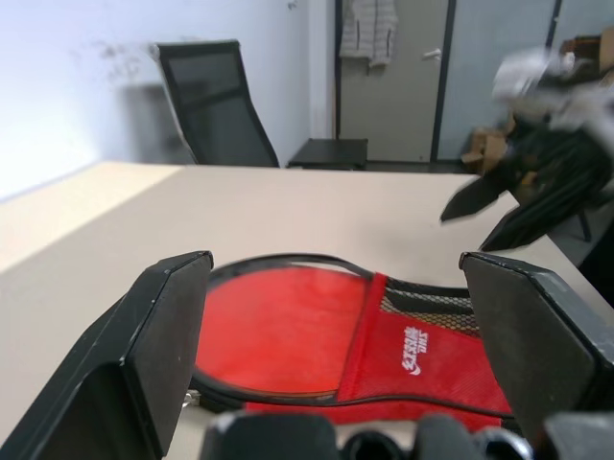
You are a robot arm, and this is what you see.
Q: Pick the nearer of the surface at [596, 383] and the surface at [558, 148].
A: The surface at [596, 383]
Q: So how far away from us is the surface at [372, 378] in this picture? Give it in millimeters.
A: 263 mm
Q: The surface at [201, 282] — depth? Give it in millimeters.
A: 95 mm
